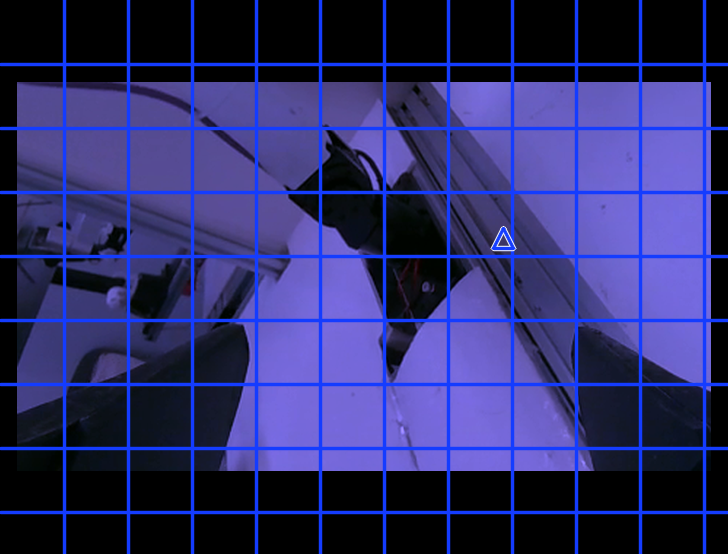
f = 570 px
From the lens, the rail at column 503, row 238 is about 50.3 cm away.
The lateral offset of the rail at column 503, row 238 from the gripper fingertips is 6.9 cm to the right.
